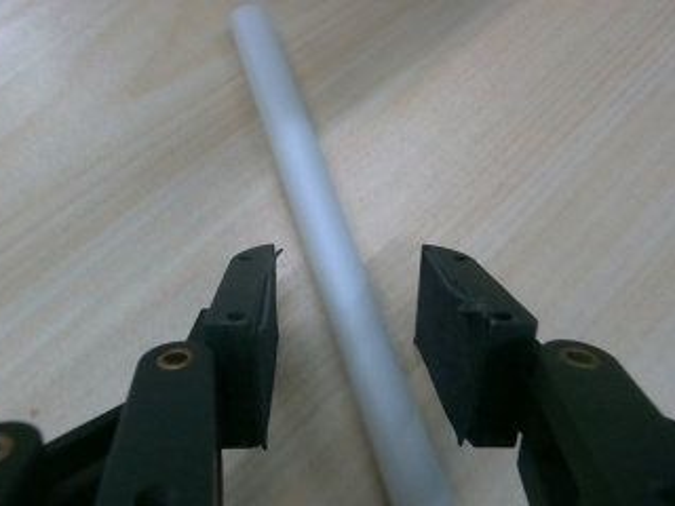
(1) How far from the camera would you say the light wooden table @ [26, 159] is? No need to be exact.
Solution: 123mm
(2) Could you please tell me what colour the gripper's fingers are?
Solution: Black
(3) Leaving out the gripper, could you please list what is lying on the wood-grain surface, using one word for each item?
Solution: Rod
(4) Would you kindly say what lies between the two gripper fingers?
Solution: A long, pale rod lies between the two gripper fingers.
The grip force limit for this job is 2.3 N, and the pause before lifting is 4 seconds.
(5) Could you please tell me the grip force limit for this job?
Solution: 2.3 N
